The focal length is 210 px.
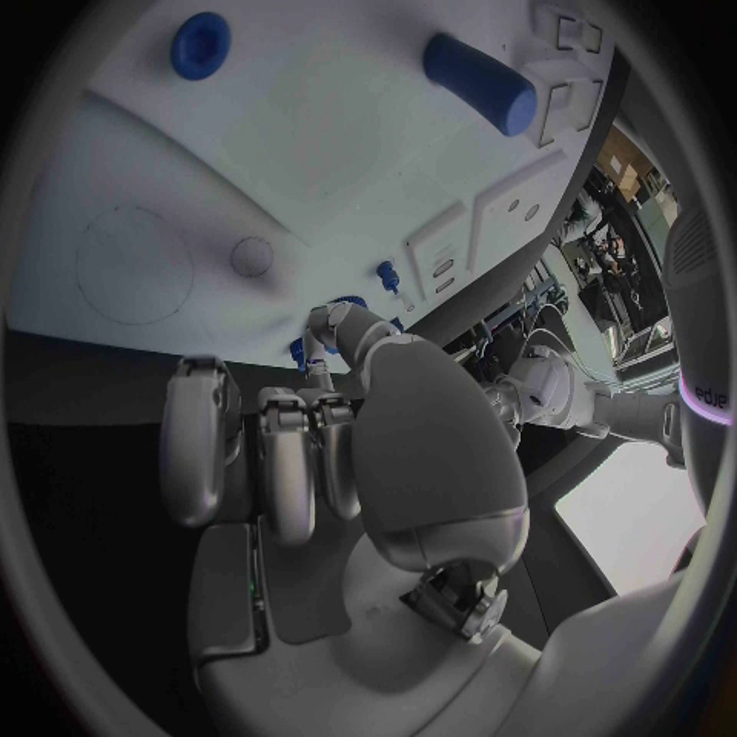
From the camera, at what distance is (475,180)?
0.110 metres

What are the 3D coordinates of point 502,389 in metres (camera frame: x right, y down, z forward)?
(0.221, 0.027, 0.282)

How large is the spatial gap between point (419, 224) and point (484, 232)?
0.081 meters

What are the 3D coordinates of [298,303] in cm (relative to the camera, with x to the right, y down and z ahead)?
(-4.7, -3.8, 14.4)

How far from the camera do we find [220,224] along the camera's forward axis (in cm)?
6.9

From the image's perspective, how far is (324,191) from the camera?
0.074m

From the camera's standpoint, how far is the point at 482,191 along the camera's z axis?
0.399ft

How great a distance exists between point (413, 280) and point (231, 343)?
0.558ft

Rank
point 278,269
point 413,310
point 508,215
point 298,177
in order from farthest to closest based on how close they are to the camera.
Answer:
point 413,310 > point 508,215 > point 278,269 > point 298,177

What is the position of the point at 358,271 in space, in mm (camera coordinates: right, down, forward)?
(-3, -58, 147)

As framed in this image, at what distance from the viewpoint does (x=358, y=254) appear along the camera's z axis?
0.131 meters

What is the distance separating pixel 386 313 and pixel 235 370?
0.166 m

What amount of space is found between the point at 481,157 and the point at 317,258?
0.120 m

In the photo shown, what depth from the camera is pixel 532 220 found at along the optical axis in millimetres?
170

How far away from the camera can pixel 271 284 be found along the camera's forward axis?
0.377ft

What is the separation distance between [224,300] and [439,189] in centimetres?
14.4

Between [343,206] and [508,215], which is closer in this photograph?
[343,206]

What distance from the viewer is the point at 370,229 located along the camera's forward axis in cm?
11.7

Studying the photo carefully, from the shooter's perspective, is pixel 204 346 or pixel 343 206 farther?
pixel 204 346

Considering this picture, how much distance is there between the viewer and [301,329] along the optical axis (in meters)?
0.173

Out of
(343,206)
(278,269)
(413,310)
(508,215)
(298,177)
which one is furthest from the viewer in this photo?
(413,310)

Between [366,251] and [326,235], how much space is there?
4.2 cm

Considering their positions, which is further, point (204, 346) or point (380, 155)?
point (204, 346)
